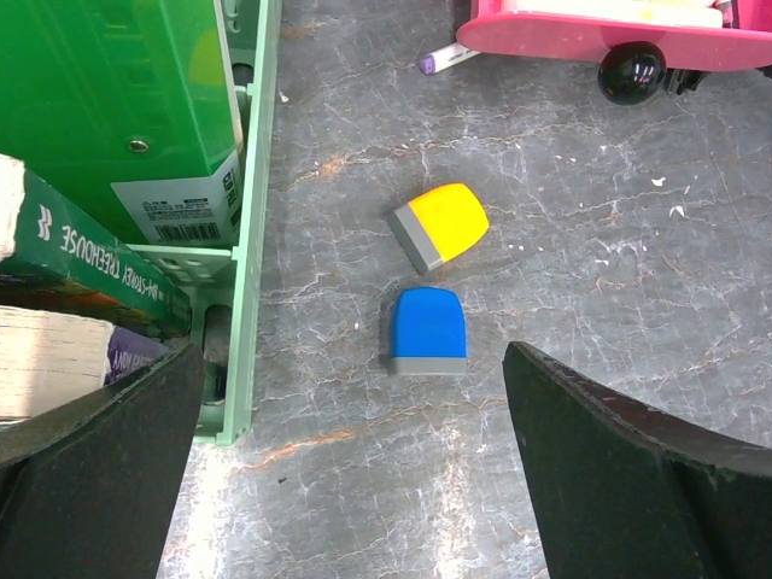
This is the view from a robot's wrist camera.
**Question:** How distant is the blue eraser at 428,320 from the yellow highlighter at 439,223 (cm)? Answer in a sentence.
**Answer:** The yellow highlighter at 439,223 and the blue eraser at 428,320 are 6.0 cm apart.

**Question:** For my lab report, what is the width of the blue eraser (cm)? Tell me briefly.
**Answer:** The blue eraser is approximately 4.3 cm in width.

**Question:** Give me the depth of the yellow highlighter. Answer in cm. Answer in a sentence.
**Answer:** From the look of it, the yellow highlighter is 31.7 cm from the camera.

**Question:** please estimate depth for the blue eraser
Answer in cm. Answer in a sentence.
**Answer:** In camera coordinates, the blue eraser has a depth of 30.5 cm.

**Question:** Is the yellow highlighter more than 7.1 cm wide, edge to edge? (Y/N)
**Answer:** N

